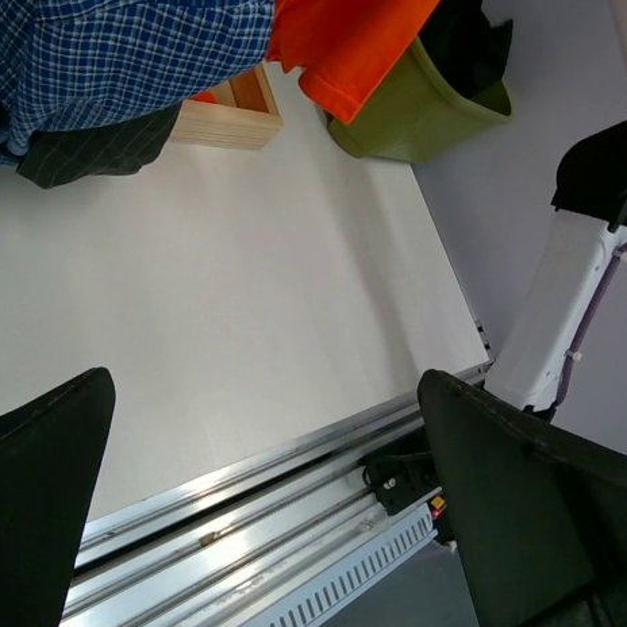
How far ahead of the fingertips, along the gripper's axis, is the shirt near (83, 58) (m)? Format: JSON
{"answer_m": 0.14}
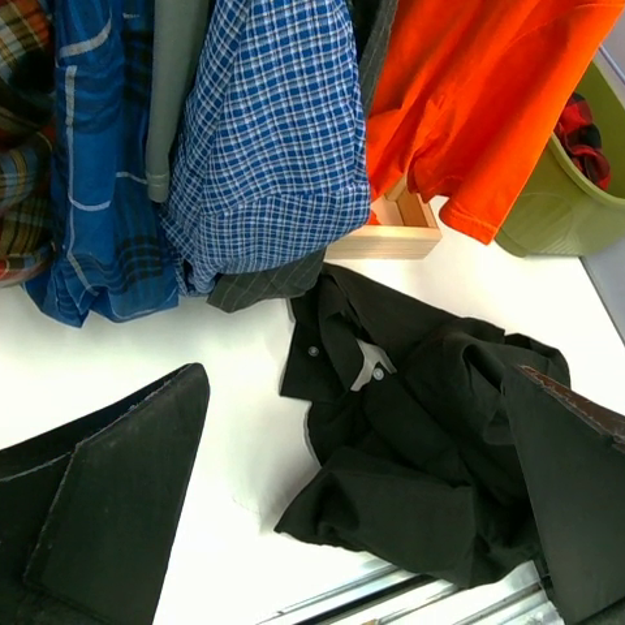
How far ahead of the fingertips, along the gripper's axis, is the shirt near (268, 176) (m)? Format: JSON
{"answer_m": 0.14}
